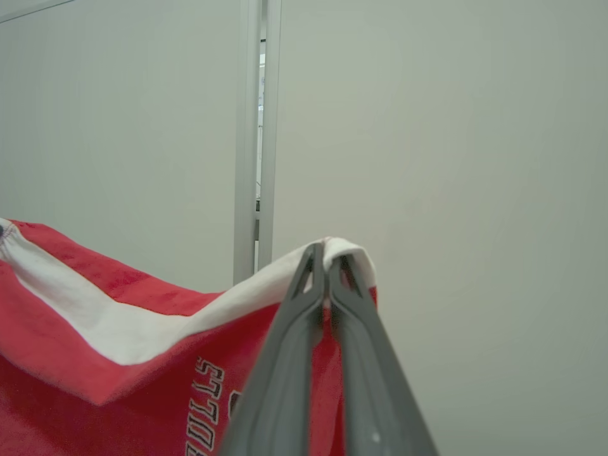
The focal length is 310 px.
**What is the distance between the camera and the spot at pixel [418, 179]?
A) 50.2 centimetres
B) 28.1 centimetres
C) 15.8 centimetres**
A

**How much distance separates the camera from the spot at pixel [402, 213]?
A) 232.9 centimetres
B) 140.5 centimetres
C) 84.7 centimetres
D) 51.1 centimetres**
D

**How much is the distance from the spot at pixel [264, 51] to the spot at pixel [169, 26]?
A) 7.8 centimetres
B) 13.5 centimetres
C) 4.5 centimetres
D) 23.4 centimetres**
D

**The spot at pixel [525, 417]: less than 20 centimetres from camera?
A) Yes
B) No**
B

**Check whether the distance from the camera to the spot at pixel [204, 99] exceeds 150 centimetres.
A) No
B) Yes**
A

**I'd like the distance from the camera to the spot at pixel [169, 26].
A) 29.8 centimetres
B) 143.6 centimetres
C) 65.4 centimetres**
C

